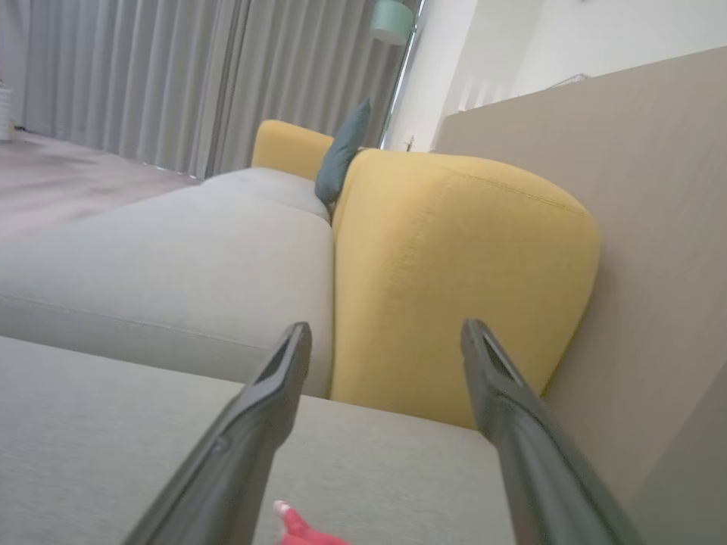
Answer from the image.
<question>Find the distance between the spot at pixel (411, 381) and the camera. (in metres) Number only.</question>
<answer>0.52</answer>
<question>Measure how far the spot at pixel (411, 381) and the spot at pixel (322, 116) are from each other. (in metres) Number only.</question>
<answer>3.40</answer>
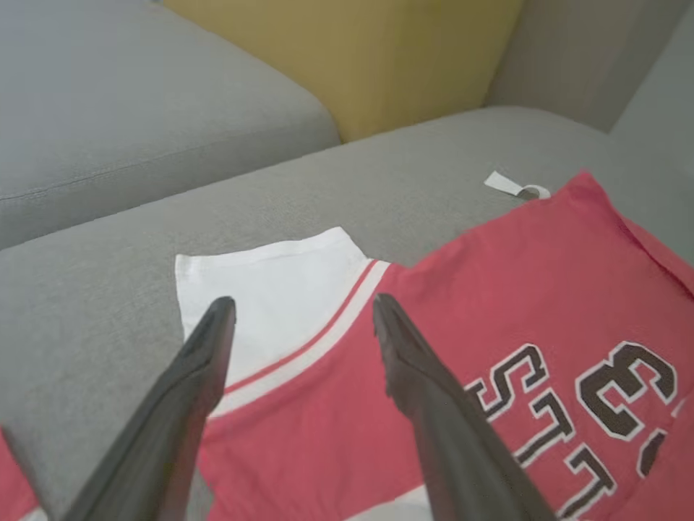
<question>Find the distance between the spot at pixel (361, 272) and the camera. (in metres) Number only.</question>
<answer>0.26</answer>
<question>Measure how far the spot at pixel (353, 263) and the spot at pixel (277, 456) are from each other. (in metres) Number only.</question>
<answer>0.14</answer>
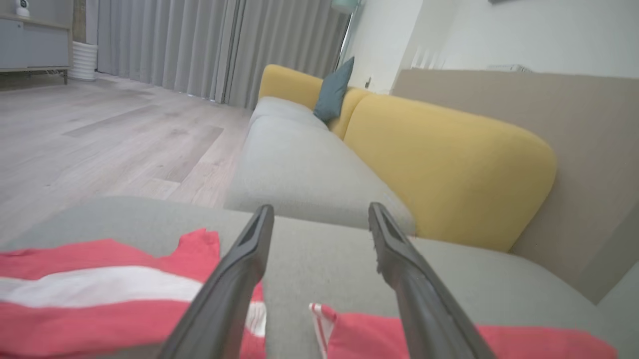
<question>Find the distance between the spot at pixel (142, 111) and the camera. (in metres) Number only.</question>
<answer>2.03</answer>
<question>Measure how far the spot at pixel (392, 42) and the spot at pixel (373, 34) are from each other. (in metres) Number only.</question>
<answer>0.58</answer>
